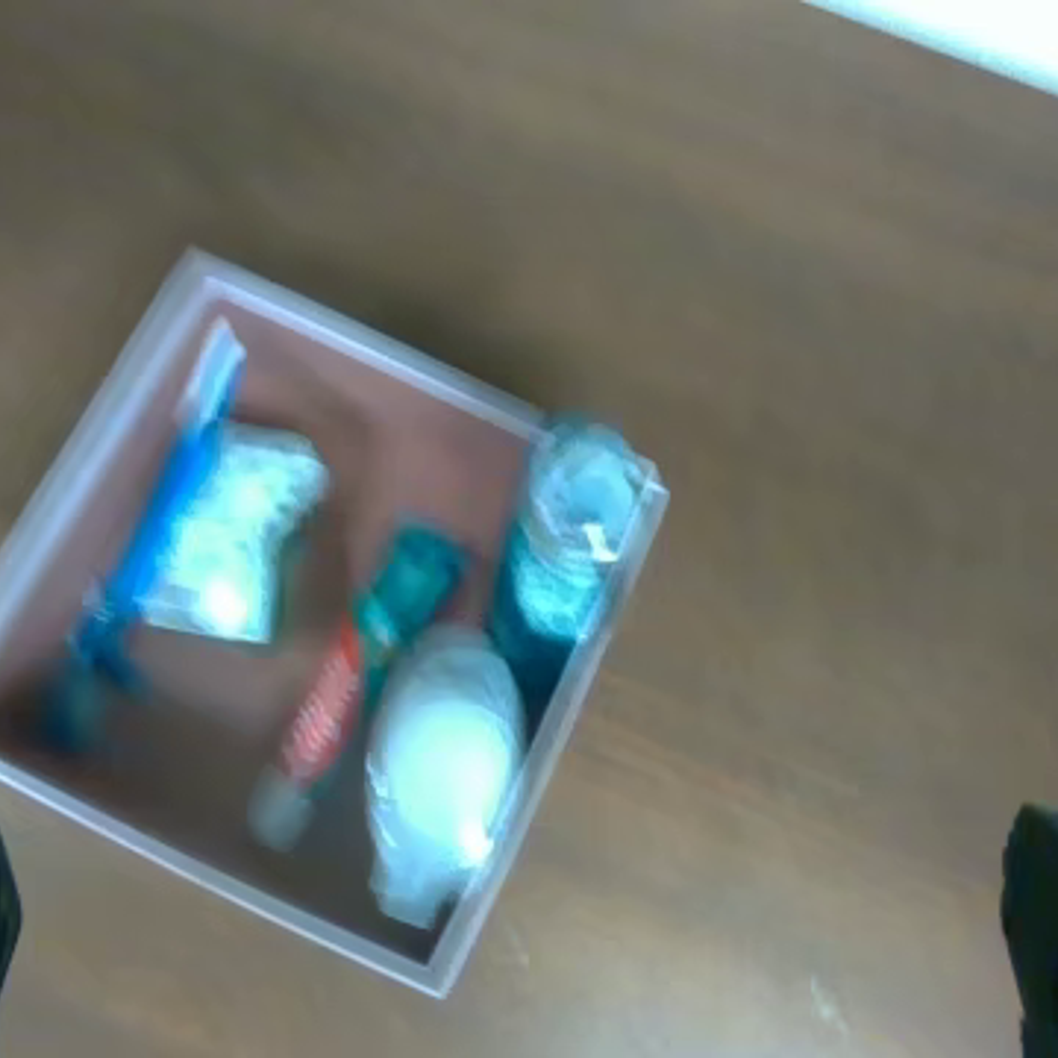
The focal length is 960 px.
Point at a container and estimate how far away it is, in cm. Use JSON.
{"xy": [418, 436], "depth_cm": 41.9}
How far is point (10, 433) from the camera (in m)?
0.433
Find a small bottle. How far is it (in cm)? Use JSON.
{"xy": [571, 527], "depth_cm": 25.4}
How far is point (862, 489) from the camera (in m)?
0.452
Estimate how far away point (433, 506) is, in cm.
43.5
